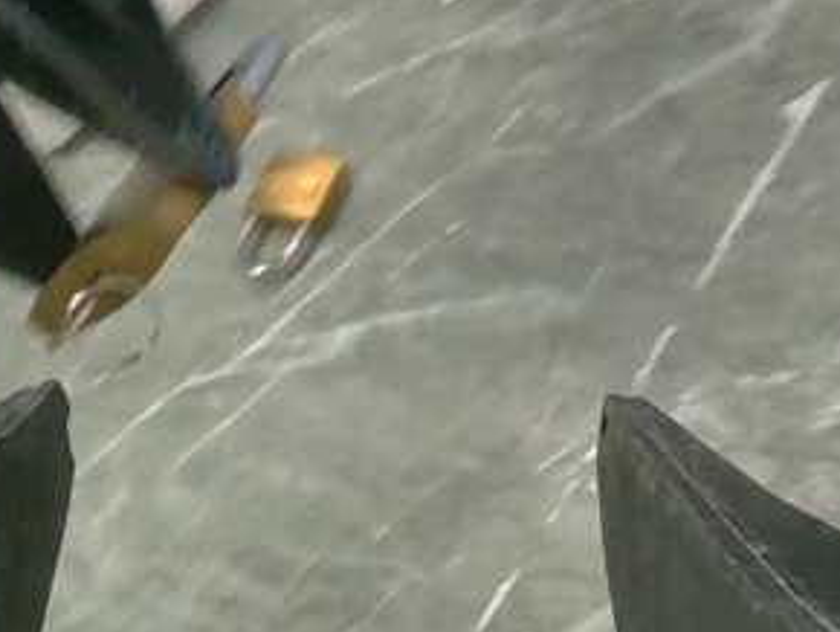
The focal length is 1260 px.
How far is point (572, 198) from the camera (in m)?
0.47
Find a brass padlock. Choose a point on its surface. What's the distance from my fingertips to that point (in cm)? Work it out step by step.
Where the fingertips would meet: at (327, 419), depth ≈ 14.9 cm
Brass padlock: at (296, 195), depth ≈ 51.6 cm
Ahead = object depth - fingertip depth = 51.6 - 14.9 = 36.7 cm
Right of the fingertips ≈ -2.7 cm
Down from the fingertips ≈ -4.5 cm
Straight-line distance = sqrt(ahead^2 + right^2 + down^2) = sqrt(36.7^2 + (-2.7)^2 + (-4.5)^2) = 37.1 cm
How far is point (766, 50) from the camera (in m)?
0.48
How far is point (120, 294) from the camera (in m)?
0.30
